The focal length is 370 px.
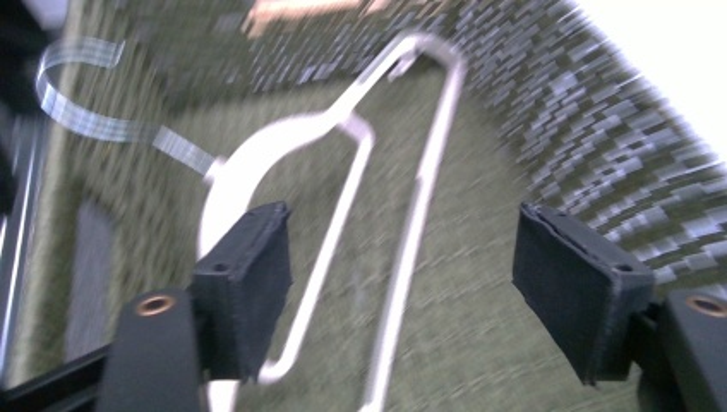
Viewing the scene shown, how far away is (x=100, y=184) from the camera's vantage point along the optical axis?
0.165m

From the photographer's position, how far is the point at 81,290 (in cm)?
13.8

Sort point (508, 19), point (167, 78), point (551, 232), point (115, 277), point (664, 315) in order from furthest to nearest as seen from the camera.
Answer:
point (167, 78) → point (508, 19) → point (115, 277) → point (551, 232) → point (664, 315)

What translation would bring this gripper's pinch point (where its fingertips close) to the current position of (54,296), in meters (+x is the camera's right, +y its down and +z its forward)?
(-0.112, 0.022, 0.009)

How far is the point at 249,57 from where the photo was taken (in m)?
0.282

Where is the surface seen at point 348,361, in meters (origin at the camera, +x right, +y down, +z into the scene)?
(-0.009, 0.090, 0.215)

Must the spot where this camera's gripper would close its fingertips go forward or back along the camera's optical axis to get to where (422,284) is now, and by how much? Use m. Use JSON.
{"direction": "forward", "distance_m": 0.124}

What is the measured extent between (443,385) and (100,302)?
6.86 inches

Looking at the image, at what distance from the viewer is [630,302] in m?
0.067

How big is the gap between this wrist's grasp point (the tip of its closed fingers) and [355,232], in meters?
0.142

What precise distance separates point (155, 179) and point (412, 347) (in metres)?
0.191

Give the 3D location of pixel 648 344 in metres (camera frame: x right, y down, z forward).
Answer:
(0.050, 0.024, 0.065)

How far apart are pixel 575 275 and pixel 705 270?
137 millimetres

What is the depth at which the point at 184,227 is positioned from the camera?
25.3 centimetres

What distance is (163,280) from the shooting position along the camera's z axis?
21.7 centimetres

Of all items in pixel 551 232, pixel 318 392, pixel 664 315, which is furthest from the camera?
pixel 318 392

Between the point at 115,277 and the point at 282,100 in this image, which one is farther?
the point at 282,100

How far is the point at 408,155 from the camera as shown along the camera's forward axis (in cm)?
28.5

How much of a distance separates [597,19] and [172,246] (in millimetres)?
277

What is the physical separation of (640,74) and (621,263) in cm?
14.8

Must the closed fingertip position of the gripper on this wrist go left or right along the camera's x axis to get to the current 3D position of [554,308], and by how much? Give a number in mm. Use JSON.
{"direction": "right", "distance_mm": 34}

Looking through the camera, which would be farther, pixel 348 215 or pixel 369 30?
pixel 369 30

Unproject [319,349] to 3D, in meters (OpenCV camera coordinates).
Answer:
(-0.026, 0.084, 0.218)

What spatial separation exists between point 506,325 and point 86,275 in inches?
8.51

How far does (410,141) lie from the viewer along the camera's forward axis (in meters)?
0.291

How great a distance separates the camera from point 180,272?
0.238m

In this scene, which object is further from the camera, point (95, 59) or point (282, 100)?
point (282, 100)
